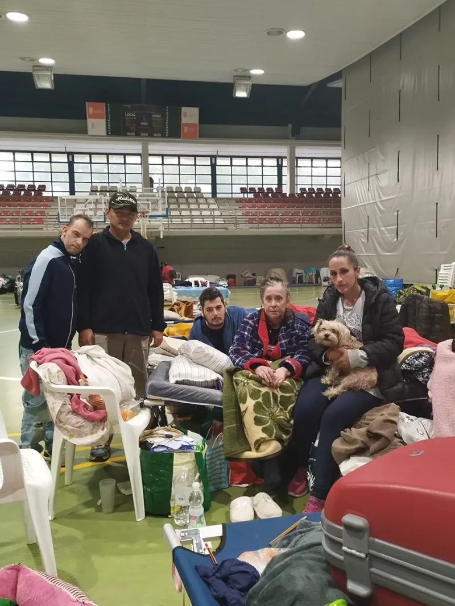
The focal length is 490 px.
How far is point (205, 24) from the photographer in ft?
32.7

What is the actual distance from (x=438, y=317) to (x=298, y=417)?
8.13ft

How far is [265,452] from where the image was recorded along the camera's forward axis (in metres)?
2.66

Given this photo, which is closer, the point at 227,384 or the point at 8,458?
the point at 8,458

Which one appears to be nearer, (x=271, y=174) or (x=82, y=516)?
(x=82, y=516)

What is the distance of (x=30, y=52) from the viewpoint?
1173 centimetres

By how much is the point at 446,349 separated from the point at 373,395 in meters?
0.45

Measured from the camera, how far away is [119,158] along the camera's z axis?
2023 cm

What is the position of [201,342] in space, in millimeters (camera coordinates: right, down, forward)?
(-188, 283, 3451)

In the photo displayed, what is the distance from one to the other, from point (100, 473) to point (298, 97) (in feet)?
65.9

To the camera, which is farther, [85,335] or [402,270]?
[402,270]

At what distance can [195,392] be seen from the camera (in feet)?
9.99

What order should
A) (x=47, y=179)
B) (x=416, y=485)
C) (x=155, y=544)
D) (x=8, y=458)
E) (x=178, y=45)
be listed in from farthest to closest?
1. (x=47, y=179)
2. (x=178, y=45)
3. (x=155, y=544)
4. (x=8, y=458)
5. (x=416, y=485)

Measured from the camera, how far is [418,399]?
2.69 m

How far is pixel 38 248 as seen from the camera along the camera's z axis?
1914 centimetres

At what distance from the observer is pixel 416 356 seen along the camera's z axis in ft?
8.94

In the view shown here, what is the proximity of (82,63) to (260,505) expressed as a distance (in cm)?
1294

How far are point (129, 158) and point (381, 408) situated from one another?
1953cm

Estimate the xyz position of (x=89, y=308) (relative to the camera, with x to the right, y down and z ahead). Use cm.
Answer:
(-94, 3, 331)

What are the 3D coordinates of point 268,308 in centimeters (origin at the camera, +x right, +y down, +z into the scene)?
(26, 3, 302)

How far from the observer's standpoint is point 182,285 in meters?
11.2

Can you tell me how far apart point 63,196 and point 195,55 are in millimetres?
7247

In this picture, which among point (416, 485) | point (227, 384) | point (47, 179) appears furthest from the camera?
point (47, 179)
